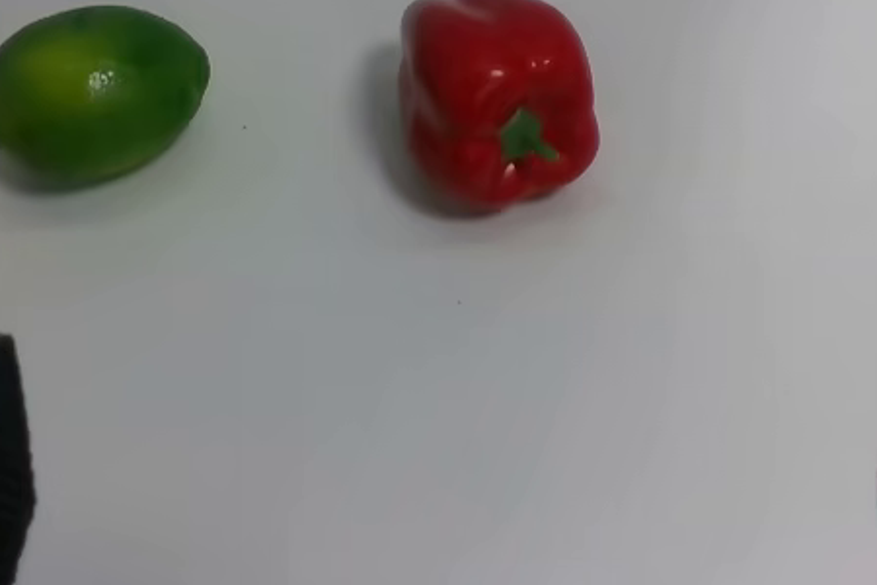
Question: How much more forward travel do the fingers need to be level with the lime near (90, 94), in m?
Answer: 0.292 m.

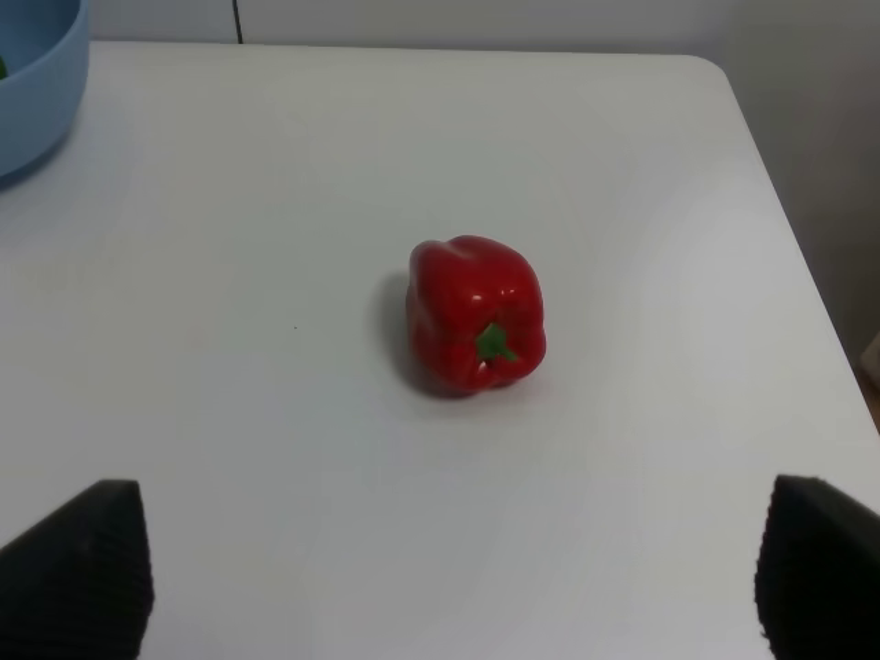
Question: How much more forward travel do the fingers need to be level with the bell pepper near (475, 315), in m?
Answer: 0.286 m.

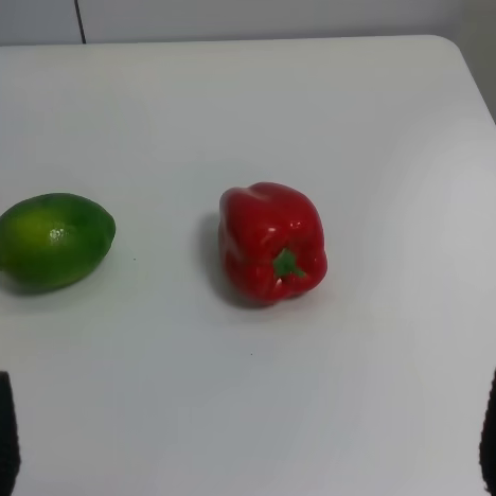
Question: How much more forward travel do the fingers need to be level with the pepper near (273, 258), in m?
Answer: 0.290 m.

